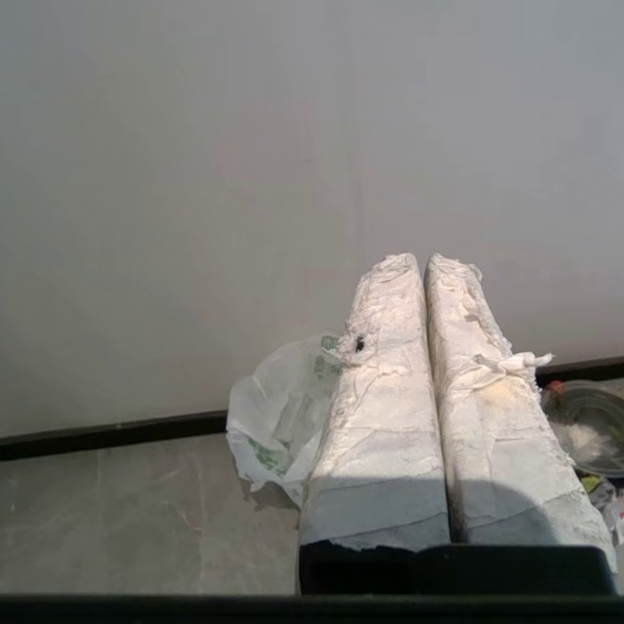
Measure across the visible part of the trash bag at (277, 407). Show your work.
Real size ≈ 21.7 cm
Endpoints: (254, 490), (297, 341)
Apparent size = √((297 − 254)² + (490 − 341)²) = 155 px
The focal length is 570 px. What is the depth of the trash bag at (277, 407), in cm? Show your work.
Depth = focal length × real size / apparent size = 570 × 21.7 / 155 = 79.8 cm
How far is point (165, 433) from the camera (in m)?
0.970
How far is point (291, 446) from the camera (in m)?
0.783
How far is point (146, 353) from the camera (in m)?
0.860
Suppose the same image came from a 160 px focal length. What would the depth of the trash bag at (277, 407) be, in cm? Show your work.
Depth = focal length × real size / apparent size = 160 × 21.7 / 155 = 22.4 cm
